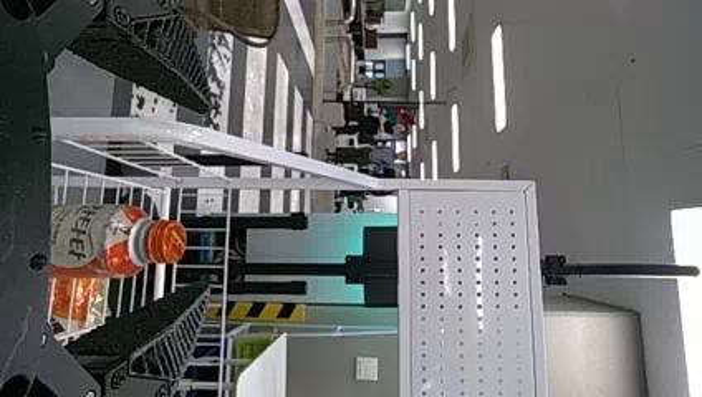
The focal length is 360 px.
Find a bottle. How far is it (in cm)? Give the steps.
Pixel: (108, 239)
Edges: (119, 205), (119, 277)
Size in pixels = 277 − 205 = 72 px
Actual size ≈ 6.0 cm
Depth = focal length × actual size / size in pixels = 360 × 6.0 / 72 = 30.0 cm
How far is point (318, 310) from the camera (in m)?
2.163
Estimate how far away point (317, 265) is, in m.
1.414
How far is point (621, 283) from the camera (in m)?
2.123
